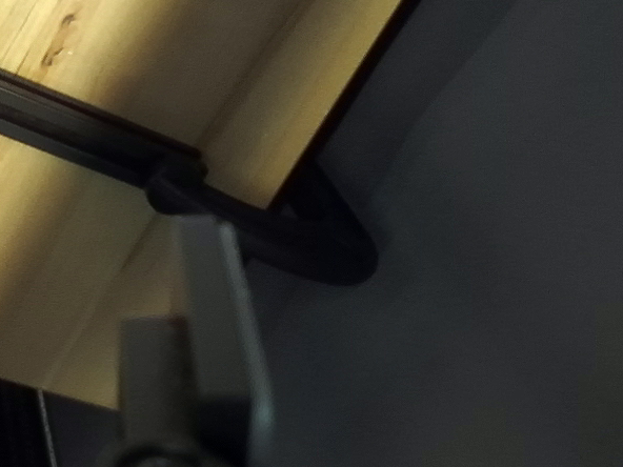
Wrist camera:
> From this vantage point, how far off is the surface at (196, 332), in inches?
4.6
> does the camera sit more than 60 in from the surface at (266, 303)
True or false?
False
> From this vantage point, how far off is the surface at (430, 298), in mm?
559
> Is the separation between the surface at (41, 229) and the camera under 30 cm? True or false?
False
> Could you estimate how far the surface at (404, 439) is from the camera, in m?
0.551
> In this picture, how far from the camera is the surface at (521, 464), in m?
0.501
